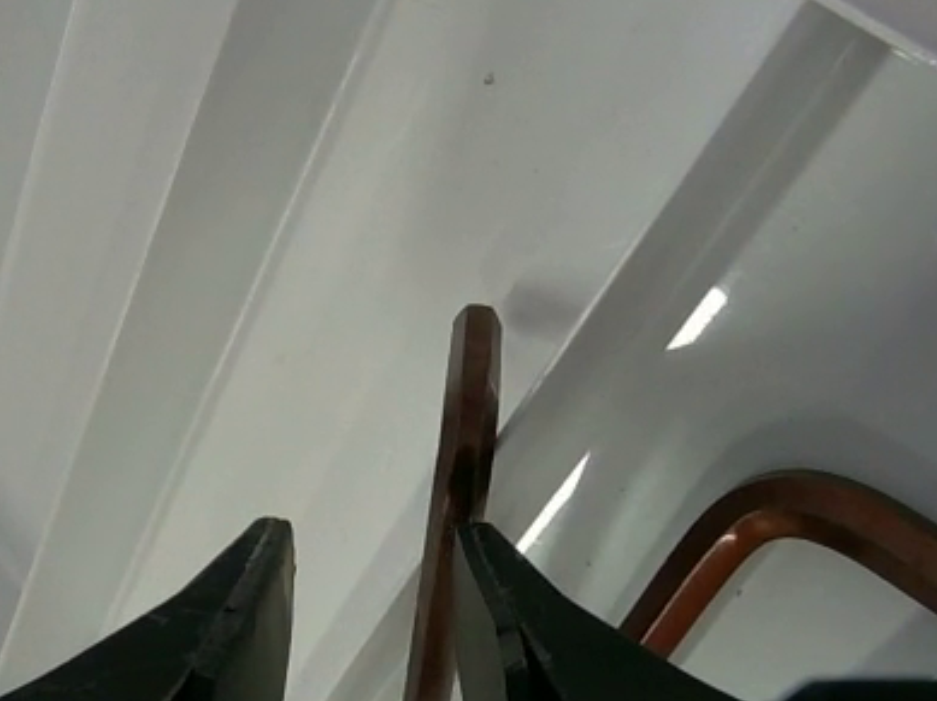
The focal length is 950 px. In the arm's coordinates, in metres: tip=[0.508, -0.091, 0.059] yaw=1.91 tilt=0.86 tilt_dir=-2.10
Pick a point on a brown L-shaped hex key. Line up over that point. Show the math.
Brown L-shaped hex key: at (824, 509)
Where the gripper would land: (516, 470)
Error right in the picture ≈ 0.056 m
Error up in the picture ≈ 0.005 m (measured parallel to the ground, though from here the point appears below the landing spot)
Picture right, in the arm's axes = (cos(yaw), sin(yaw)) = (cos(1.91), sin(1.91)) = (-0.333, 0.943)
Picture up, in the arm's axes = (-sin(yaw), cos(yaw)) = (-0.943, -0.333)
Move = error right · picture right + error up · picture up = 0.056 · (-0.333, 0.943) + 0.005 · (-0.943, -0.333) = (-0.023, 0.051) m
Target = tip + move = (0.508, -0.091) + (-0.023, 0.051) = (0.485, -0.040) m
Distance to move = √((-0.023)² + 0.051²) = 0.056 m
Lined up to begin with (within 0.02 m)? 0.056 ≥ 0.02, so no
